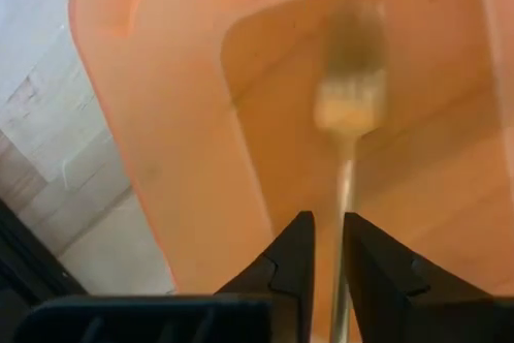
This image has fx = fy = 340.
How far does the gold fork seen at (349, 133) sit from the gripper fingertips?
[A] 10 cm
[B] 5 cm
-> B
